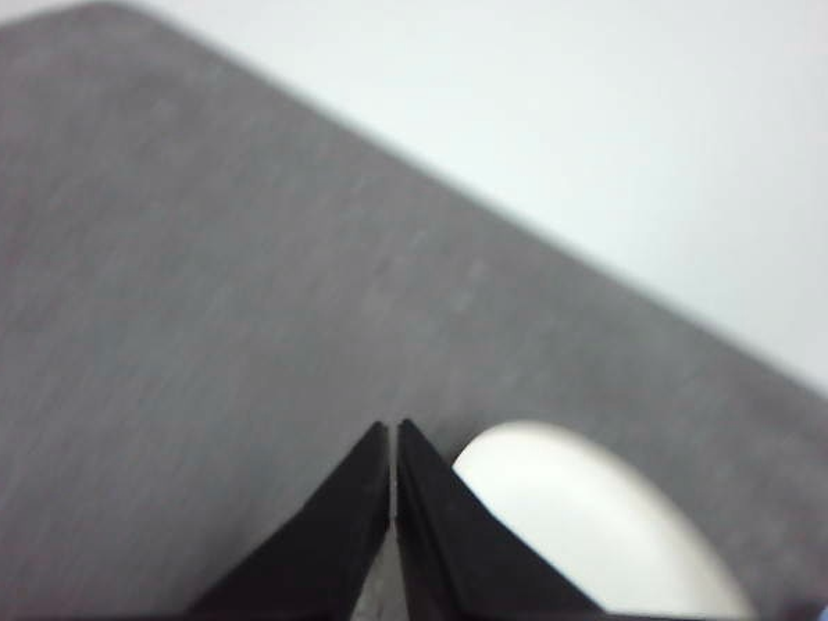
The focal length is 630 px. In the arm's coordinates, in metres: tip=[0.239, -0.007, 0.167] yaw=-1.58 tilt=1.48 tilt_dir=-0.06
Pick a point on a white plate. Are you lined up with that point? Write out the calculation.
White plate: at (592, 524)
Spot straight below the gripper: below the image
Error right in the image ≈ 0.192 m
Error up in the image ≈ 0.168 m
Image right, in the arm's axes = (cos(yaw), sin(yaw)) = (cos(-1.58), sin(-1.58)) = (-0.009, -1.000)
Image up, in the arm's axes = (-sin(yaw), cos(yaw)) = (1.000, -0.009)
Move = error right × image right + error up × image up = 0.192 × (-0.009, -1.000) + 0.168 × (1.000, -0.009) = (0.166, -0.194) m
Goal = tip + move = (0.239, -0.007) + (0.166, -0.194) = (0.405, -0.201) m
Distance to move = √(0.166² + (-0.194)²) = 0.255 m
Lined up (within 0.02 m)? 0.255 ≥ 0.02, so no
